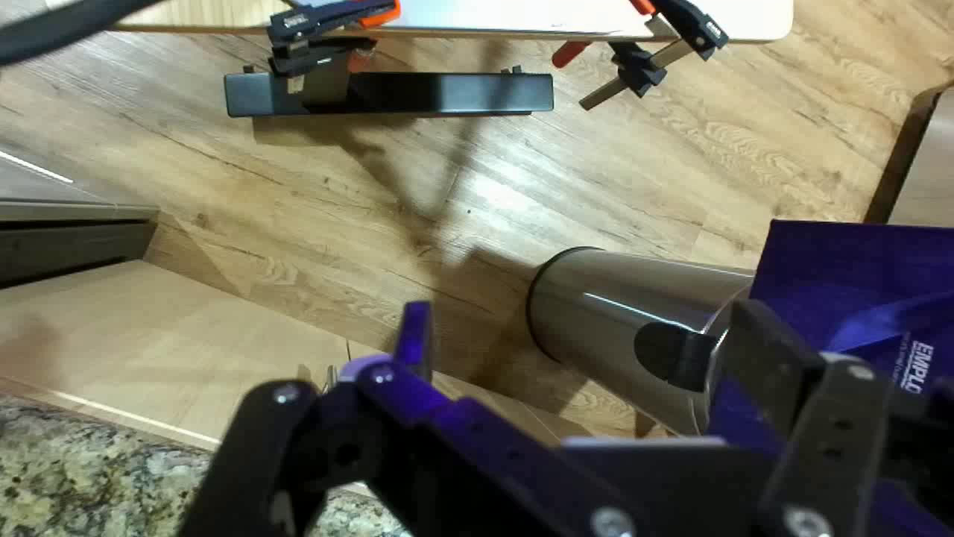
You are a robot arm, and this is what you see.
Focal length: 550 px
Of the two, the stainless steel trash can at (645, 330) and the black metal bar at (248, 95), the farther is the black metal bar.
